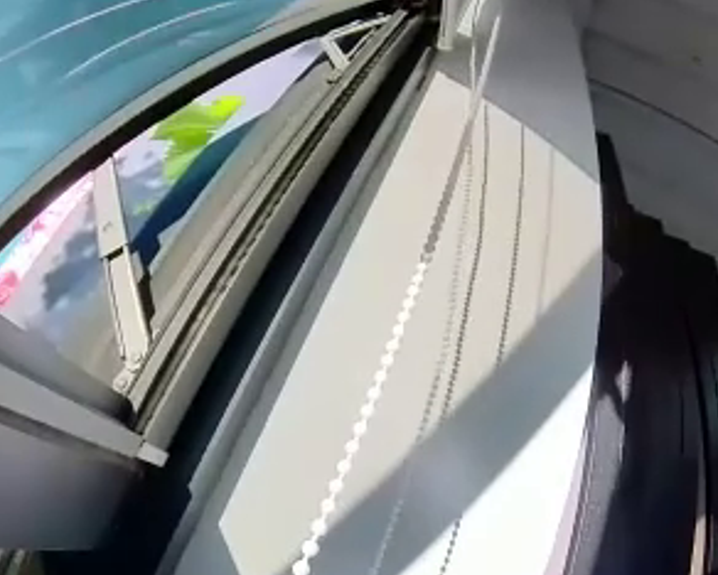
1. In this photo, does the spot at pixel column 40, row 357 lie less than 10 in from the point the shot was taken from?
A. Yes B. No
A. Yes
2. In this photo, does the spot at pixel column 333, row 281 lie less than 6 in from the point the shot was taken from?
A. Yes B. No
B. No
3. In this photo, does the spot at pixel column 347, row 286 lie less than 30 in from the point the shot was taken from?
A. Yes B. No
A. Yes
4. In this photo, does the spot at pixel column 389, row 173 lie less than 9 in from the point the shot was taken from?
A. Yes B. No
B. No
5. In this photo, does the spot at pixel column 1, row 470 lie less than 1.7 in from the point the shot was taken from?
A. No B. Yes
A. No
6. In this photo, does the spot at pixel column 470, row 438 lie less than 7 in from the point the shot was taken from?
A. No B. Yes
A. No
